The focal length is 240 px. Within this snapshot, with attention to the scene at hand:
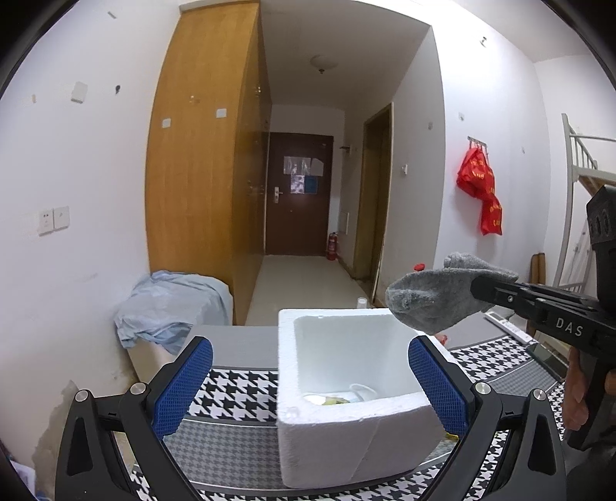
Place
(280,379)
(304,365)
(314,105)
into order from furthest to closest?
(314,105), (304,365), (280,379)

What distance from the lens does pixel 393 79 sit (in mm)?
1660

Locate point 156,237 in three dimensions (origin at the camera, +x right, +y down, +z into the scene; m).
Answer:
(-0.969, -0.191, 1.262)

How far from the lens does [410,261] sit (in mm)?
1694

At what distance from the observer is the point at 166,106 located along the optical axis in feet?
3.296

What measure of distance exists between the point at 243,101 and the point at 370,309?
1494 mm

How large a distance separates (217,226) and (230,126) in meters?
0.594

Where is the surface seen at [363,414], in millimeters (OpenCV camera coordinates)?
(39, 106, 146)

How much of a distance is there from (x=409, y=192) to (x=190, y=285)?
1.692 m

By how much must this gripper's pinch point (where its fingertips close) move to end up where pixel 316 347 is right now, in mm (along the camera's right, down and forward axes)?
(9, 70, 172)

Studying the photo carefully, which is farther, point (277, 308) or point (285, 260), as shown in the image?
point (285, 260)

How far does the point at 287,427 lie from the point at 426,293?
0.496 feet

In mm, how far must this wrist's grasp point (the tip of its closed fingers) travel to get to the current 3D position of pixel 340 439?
101

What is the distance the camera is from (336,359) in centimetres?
31.2

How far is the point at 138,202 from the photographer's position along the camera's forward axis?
43.31 inches

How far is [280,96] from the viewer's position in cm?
291.5

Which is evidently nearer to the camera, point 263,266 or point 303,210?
point 263,266

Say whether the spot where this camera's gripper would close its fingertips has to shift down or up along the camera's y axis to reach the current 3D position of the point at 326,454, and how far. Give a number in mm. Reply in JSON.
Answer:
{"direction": "down", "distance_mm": 122}

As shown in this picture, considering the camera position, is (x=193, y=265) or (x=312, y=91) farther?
(x=312, y=91)

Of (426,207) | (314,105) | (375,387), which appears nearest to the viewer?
(375,387)

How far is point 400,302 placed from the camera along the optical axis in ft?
0.616

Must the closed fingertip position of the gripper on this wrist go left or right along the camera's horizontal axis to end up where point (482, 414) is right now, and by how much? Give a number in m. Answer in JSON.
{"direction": "right", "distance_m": 0.056}

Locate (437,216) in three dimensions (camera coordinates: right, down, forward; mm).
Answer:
(828, -333, 1353)

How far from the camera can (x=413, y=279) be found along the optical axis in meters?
0.193

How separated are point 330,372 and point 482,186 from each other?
1.520m

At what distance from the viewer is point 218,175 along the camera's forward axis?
3.950ft

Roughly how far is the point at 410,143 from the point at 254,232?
1748mm
